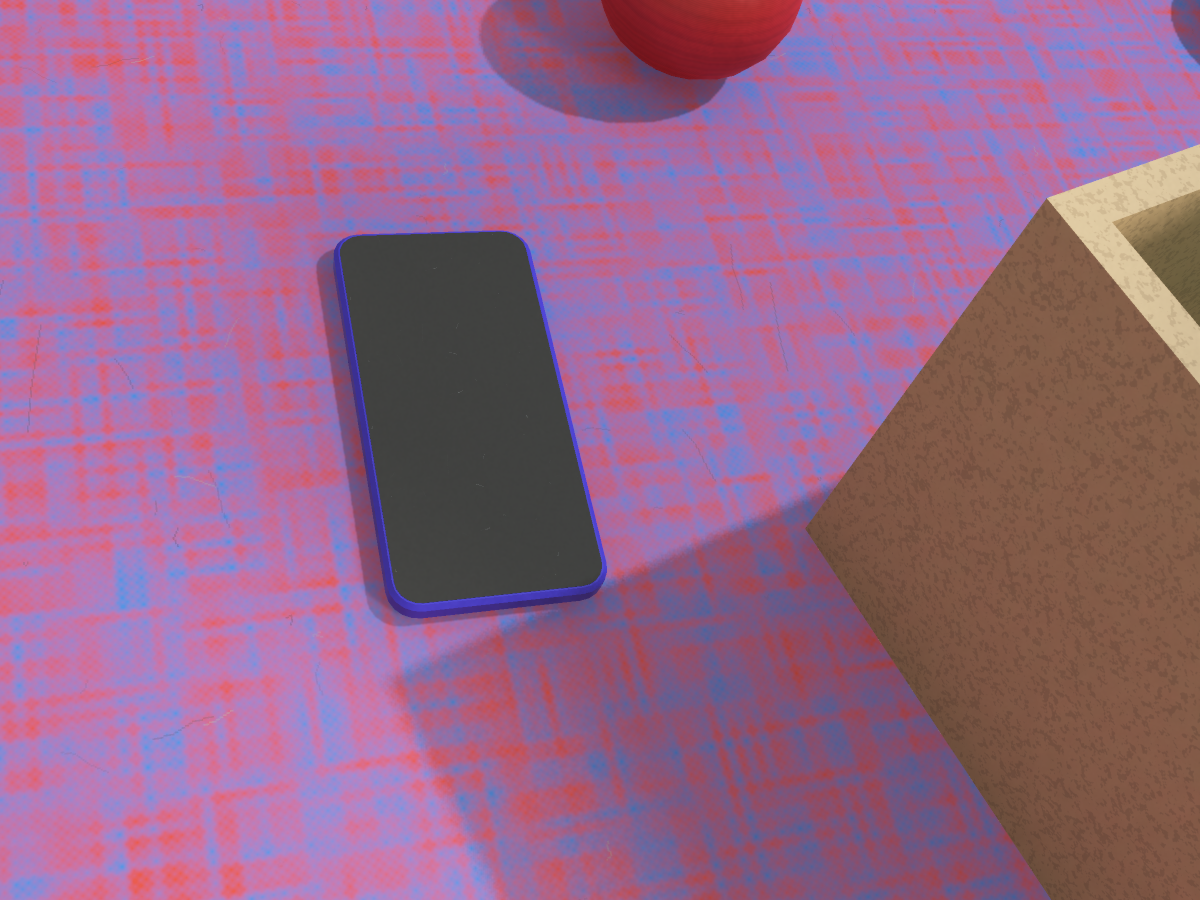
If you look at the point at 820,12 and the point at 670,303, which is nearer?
the point at 670,303

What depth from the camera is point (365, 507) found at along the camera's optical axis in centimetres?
45.1

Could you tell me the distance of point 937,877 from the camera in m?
0.429

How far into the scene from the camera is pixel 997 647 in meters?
0.416

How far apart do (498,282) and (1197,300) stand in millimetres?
229

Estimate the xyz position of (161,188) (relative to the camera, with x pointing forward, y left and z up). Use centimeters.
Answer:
(49.7, 15.3, 9.1)

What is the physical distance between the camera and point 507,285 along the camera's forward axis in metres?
0.499

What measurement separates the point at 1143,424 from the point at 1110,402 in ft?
0.033

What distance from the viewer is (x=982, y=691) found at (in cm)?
42.9

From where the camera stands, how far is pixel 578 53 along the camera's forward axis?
579 mm

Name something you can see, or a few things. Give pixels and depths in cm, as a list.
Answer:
- phone (464, 425): 46.5 cm

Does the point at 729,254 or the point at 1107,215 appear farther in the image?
the point at 729,254

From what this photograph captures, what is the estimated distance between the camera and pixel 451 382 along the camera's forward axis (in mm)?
472

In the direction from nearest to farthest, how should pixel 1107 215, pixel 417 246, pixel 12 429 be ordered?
pixel 1107 215, pixel 12 429, pixel 417 246

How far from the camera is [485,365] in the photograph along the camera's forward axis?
0.479m

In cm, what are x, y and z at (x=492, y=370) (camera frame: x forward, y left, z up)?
(47.9, 3.6, 2.7)

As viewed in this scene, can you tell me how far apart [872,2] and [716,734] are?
1.183 ft

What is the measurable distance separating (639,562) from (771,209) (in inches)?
6.70
